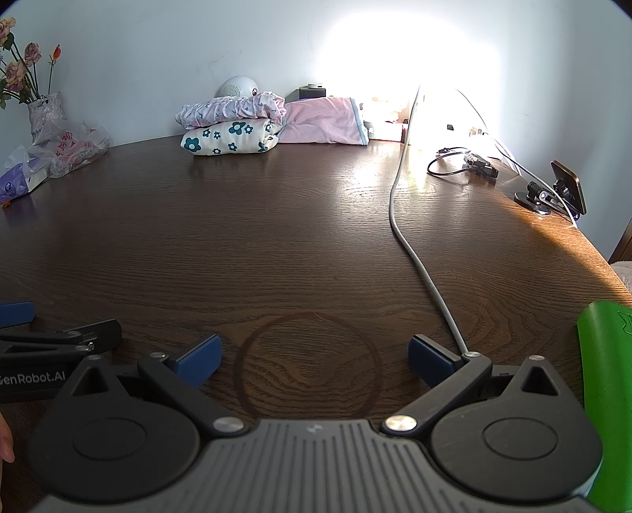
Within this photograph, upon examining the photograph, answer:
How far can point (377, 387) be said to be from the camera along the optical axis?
5.43 inches

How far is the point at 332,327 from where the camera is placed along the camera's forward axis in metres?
0.170

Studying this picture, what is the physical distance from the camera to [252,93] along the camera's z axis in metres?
0.517

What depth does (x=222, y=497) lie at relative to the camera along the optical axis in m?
0.035

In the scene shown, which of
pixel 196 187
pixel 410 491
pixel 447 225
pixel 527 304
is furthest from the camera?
pixel 196 187

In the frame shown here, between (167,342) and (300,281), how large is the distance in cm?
9.6

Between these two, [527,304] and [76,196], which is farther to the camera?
[76,196]

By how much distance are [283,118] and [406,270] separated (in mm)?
391

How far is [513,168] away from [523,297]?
39.1cm

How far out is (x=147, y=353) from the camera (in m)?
0.148

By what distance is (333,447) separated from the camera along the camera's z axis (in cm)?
4.9

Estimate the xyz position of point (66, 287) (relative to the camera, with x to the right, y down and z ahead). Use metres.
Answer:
(-0.220, 0.015, 0.188)

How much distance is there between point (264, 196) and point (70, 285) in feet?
0.712

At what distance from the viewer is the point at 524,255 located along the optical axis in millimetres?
229

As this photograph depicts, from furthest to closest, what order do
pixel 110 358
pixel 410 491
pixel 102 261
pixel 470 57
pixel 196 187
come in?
1. pixel 470 57
2. pixel 196 187
3. pixel 102 261
4. pixel 110 358
5. pixel 410 491

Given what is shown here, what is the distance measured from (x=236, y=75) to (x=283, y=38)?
130 millimetres

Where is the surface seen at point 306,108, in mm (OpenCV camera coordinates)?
(-20, -295, 480)

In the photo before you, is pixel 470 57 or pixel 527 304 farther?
pixel 470 57

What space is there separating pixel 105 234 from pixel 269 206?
18.3cm

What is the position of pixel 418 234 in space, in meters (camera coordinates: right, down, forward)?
(0.089, -0.031, 0.249)

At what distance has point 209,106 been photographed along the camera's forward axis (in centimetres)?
38.3

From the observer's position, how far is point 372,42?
1.531ft
